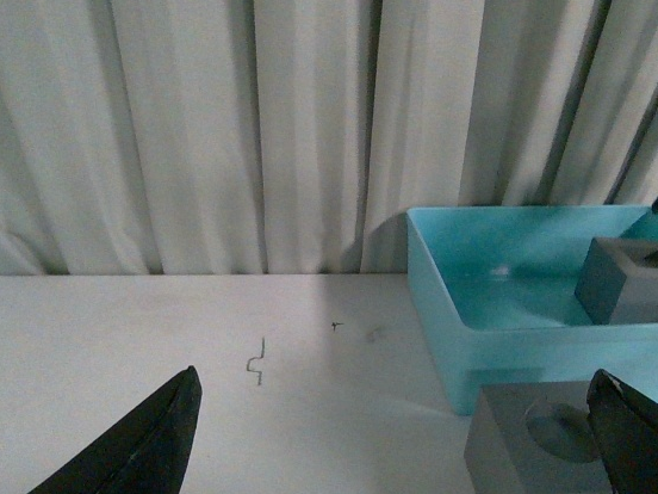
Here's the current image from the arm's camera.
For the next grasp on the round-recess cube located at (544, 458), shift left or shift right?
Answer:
right
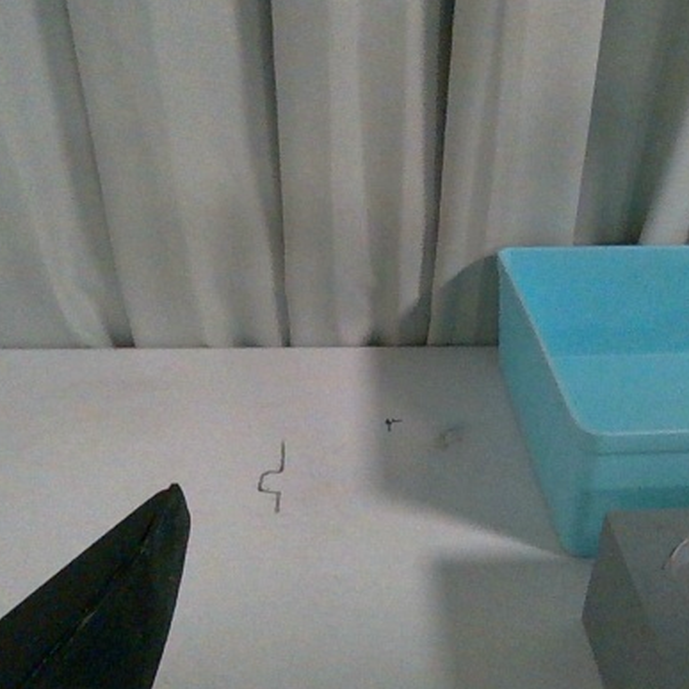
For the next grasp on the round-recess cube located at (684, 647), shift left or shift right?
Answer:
right
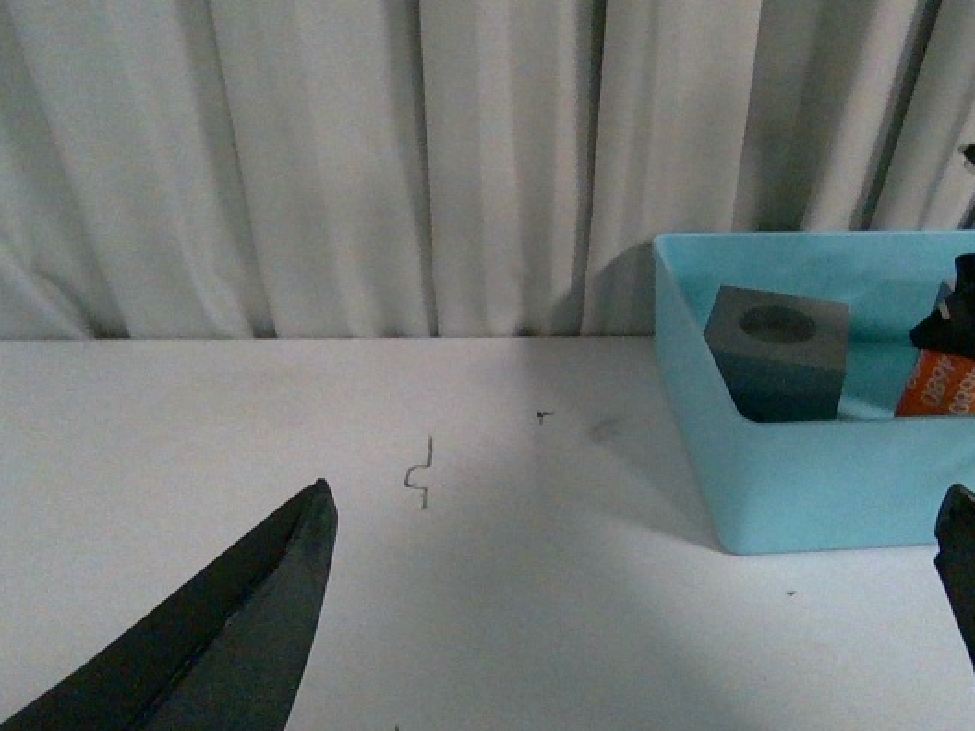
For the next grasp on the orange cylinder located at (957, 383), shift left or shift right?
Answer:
right
